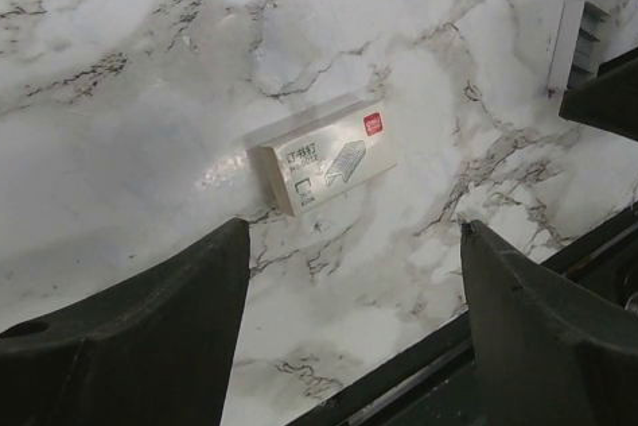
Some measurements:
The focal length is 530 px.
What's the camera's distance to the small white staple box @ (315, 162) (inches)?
That's 8.3 inches.
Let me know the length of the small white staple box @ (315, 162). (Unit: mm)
Probably 55 millimeters.
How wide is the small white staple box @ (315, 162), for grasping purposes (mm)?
I'd put it at 32 millimeters.
